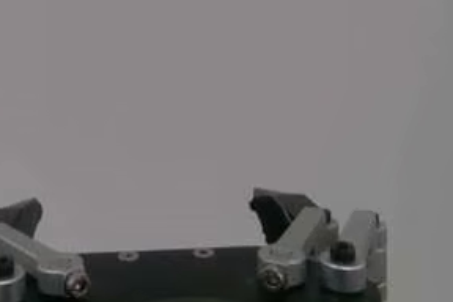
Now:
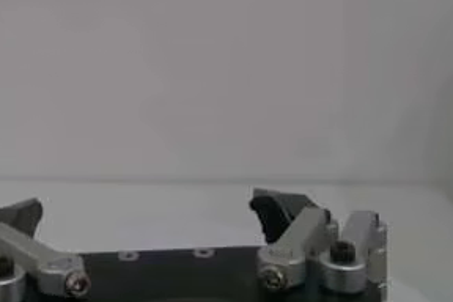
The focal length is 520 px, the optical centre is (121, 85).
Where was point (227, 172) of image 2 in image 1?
out of view
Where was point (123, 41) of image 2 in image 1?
[196, 220]
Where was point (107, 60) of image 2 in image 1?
[177, 238]
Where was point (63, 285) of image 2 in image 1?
on the gripper
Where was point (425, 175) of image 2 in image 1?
out of view
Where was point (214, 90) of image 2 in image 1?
hidden
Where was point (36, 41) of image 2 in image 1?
[99, 209]
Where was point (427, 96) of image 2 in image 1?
out of view
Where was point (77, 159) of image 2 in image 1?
out of view
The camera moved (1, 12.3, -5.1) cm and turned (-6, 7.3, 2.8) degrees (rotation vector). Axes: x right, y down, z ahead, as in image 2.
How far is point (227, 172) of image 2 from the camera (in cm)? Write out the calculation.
In image 1: out of view, so can't triangulate
Depth ≈ 58.8 cm
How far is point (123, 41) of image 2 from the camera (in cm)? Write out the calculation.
In image 1: (196, 220)
Lens distortion: small
With the camera's turn undone = (196, 220) rotated by (6, -7.3, -2.8) degrees = (133, 160)
Disparity in y = 160 - 41 = 119 px
Pixels from centre = 160 - 85 = 75 px
Depth = (focal length × move down - pixels from centre × move ahead) / disparity = (520 × 12.3 - 75 × (-5.1)) / 119 = (6396 - (-382.5)) / 119 = 6778.5 / 119 = 57.0 cm
